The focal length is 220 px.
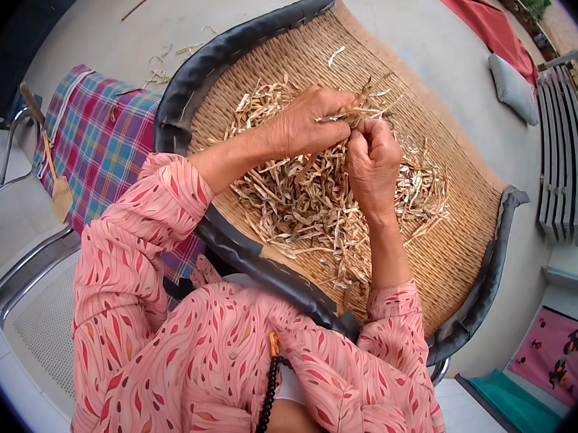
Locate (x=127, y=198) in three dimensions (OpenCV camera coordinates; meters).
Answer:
(-0.152, -0.016, 0.169)

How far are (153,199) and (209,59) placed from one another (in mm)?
205

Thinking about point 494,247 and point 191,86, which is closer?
point 191,86

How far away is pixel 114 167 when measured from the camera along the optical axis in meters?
0.44

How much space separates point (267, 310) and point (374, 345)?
0.16m

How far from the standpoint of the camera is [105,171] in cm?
43.7

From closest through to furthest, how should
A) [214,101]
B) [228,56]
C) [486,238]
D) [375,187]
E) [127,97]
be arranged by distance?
[375,187]
[228,56]
[214,101]
[486,238]
[127,97]

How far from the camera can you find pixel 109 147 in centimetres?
42.5

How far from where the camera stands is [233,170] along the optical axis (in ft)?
0.66

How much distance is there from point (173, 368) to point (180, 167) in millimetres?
171

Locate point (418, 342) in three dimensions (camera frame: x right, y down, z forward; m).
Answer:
(0.177, 0.174, 0.232)

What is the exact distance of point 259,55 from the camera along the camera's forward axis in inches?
12.01

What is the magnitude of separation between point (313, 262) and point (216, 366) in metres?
0.28

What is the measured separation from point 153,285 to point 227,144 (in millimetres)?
150

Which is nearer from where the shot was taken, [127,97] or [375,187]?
[375,187]

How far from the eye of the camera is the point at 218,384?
143 millimetres

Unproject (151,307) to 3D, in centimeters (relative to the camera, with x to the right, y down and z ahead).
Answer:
(-14.3, 9.4, 18.5)

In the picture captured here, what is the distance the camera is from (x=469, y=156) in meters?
0.40

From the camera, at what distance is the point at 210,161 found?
0.625 ft

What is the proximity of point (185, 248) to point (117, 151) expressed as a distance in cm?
31.6

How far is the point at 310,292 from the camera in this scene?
27.9cm

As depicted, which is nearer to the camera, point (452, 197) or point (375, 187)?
point (375, 187)

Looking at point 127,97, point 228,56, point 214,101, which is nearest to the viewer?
point 228,56
